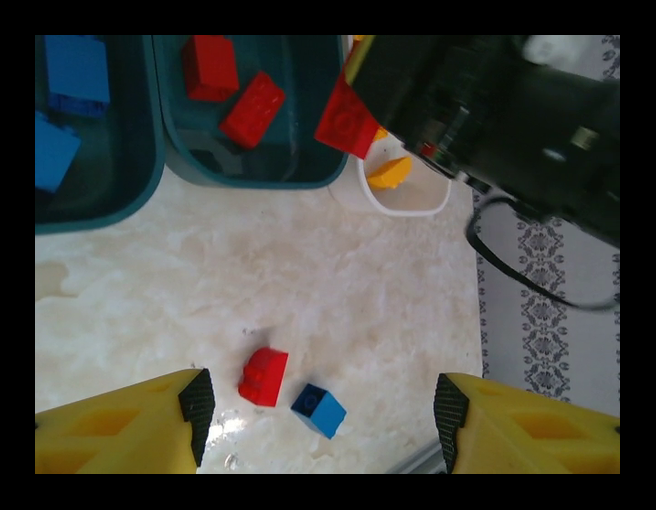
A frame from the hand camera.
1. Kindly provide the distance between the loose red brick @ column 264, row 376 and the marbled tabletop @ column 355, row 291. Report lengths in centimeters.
15.8cm
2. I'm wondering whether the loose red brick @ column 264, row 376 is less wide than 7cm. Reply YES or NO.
YES
